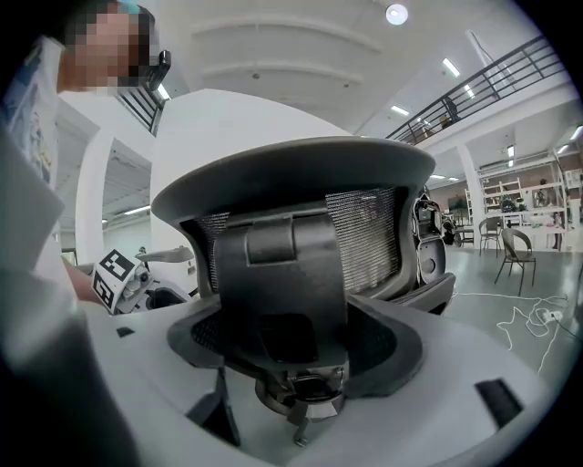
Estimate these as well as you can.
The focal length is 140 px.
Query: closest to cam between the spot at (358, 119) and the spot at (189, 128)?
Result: The spot at (189, 128)
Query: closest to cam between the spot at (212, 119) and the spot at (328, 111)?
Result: The spot at (212, 119)
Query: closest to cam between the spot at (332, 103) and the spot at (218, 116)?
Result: The spot at (218, 116)
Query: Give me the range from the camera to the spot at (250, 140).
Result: Around 1.57 metres
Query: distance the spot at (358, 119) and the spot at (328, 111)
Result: Around 1.50 metres
